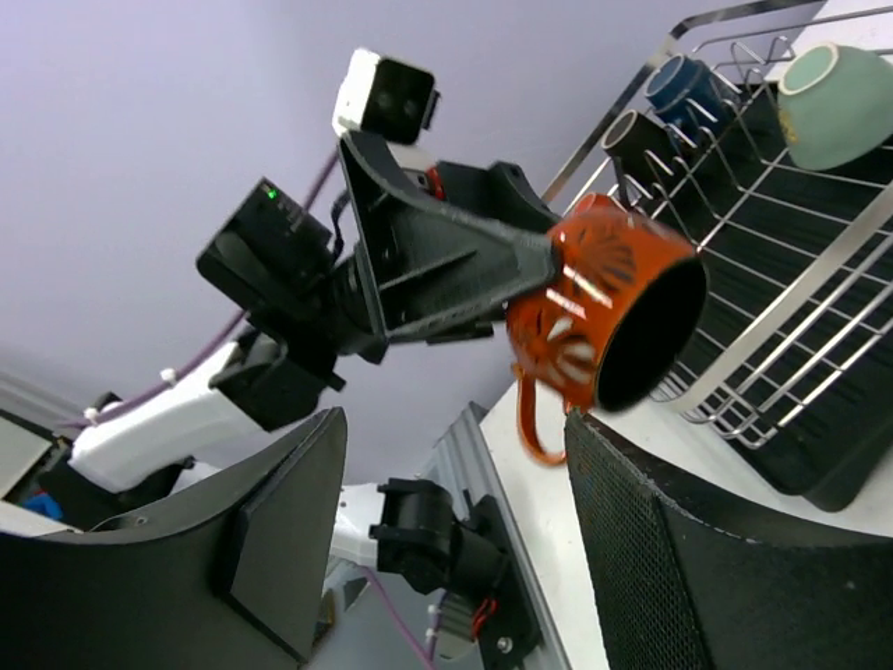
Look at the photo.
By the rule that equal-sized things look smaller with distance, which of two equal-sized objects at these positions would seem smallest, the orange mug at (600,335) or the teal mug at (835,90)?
the teal mug
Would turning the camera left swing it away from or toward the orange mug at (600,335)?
away from
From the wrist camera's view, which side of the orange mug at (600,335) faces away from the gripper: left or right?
right
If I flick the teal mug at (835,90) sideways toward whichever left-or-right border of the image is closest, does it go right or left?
right
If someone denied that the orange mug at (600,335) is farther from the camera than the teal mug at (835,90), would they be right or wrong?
right
